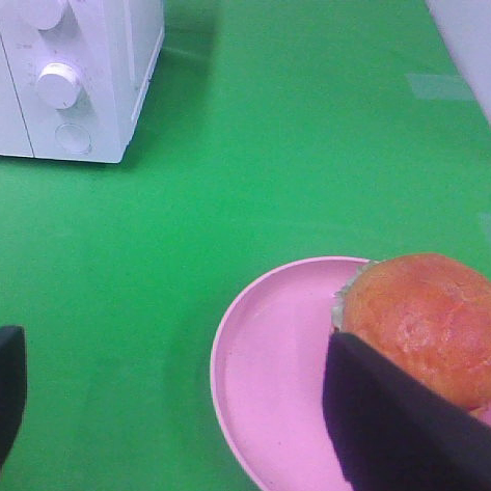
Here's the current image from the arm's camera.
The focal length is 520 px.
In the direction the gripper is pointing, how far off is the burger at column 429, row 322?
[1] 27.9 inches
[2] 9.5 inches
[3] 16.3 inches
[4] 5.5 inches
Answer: [4]
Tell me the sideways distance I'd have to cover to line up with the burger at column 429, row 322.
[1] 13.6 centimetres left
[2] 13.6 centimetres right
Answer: [2]
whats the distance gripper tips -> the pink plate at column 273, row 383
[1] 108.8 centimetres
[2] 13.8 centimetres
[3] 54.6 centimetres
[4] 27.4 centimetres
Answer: [4]
